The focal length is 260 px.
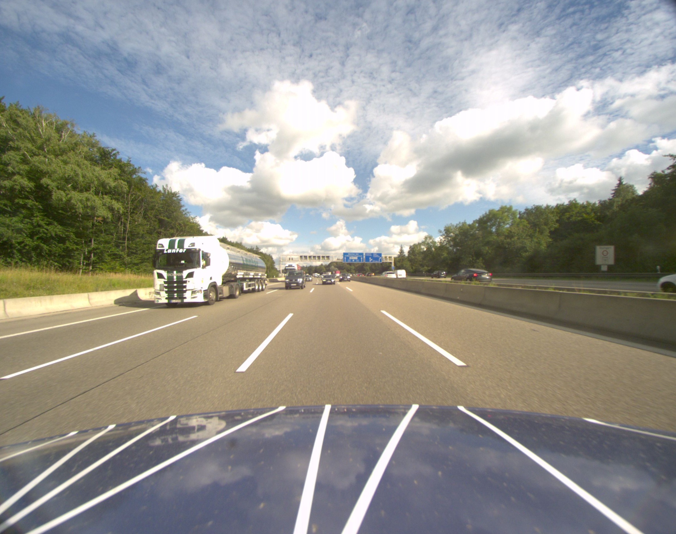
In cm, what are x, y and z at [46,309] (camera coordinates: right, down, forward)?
(-1314, 192, 1105)

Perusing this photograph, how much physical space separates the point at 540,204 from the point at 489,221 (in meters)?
12.8

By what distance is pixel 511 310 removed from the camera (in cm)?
921

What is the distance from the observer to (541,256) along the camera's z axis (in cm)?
4106

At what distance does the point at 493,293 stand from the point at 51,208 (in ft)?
131

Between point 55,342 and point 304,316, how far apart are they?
7.15 metres

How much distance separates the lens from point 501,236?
49.1 metres

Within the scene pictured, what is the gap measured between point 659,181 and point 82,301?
58670mm

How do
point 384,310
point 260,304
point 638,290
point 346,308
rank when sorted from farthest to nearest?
point 638,290, point 260,304, point 346,308, point 384,310

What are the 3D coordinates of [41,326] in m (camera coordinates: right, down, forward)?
(-10.91, 2.20, 9.01)

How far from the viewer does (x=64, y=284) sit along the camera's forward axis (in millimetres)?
16194

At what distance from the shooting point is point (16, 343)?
674 centimetres

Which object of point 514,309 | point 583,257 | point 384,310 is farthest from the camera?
point 583,257

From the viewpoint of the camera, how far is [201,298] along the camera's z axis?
49.3 feet

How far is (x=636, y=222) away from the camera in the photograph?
95.5ft

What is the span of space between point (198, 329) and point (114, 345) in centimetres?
213

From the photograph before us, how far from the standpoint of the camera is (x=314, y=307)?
41.3 ft

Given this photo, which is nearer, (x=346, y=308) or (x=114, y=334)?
(x=114, y=334)

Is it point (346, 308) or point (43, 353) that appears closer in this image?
point (43, 353)

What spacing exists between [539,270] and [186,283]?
47.5 meters

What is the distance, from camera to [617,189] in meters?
58.7

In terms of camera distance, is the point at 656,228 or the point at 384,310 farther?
the point at 656,228

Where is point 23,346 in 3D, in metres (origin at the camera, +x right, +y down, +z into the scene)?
(-8.11, 2.06, 6.28)
